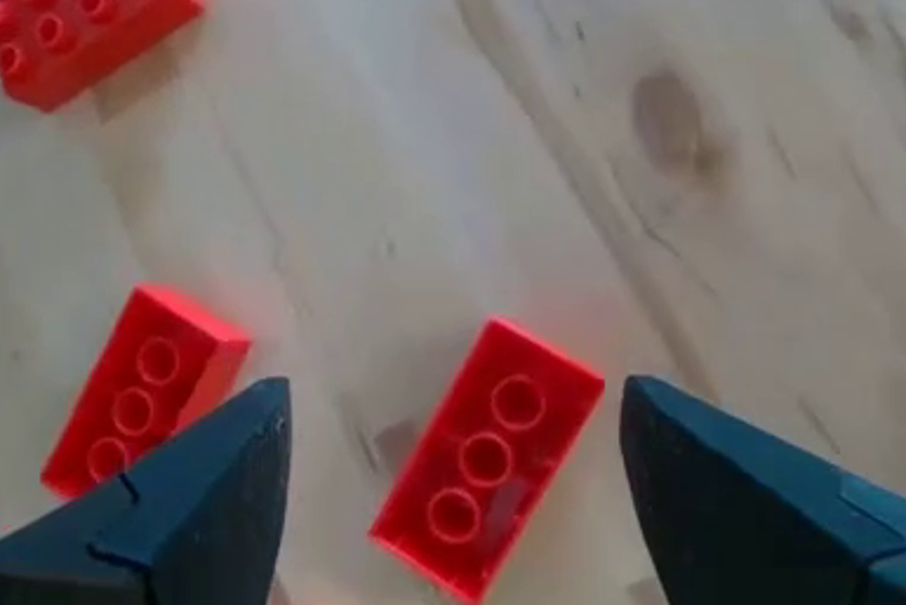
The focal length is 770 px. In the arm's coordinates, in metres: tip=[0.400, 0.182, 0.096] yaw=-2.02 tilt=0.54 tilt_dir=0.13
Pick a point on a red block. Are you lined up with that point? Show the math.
Red block: pixel (523, 396)
Where the gripper would land: (540, 379)
Gap right in the image ≈ -0.005 m
Gap up in the image ≈ -0.004 m
Image right, in the arm's axes = (cos(yaw), sin(yaw)) = (cos(-2.02), sin(-2.02)) = (-0.434, -0.901)
Image up, in the arm's axes = (-sin(yaw), cos(yaw)) = (0.901, -0.434)
Move = gap right × image right + gap up × image up = -0.005 × (-0.434, -0.901) + (-0.004) × (0.901, -0.434) = (-0.001, 0.006) m
New position = tip + move = (0.400, 0.182) + (-0.001, 0.006) = (0.399, 0.188) m
Distance to move = √((-0.001)² + 0.006²) = 0.006 m
Lined up (within 0.02 m)? 0.006 < 0.02, so yes
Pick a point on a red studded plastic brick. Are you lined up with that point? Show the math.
Red studded plastic brick: pixel (161, 377)
Where the gripper would land: (540, 379)
Gap right in the image ≈ -0.104 m
Gap up in the image ≈ -0.001 m
Image right, in the arm's axes = (cos(yaw), sin(yaw)) = (cos(-2.02), sin(-2.02)) = (-0.434, -0.901)
Image up, in the arm's axes = (-sin(yaw), cos(yaw)) = (0.901, -0.434)
Move = gap right × image right + gap up × image up = -0.104 × (-0.434, -0.901) + (-0.001) × (0.901, -0.434) = (0.044, 0.094) m
New position = tip + move = (0.400, 0.182) + (0.044, 0.094) = (0.444, 0.276) m
Distance to move = √(0.044² + 0.094²) = 0.104 m
Lined up (within 0.02 m)? 0.104 ≥ 0.02, so no
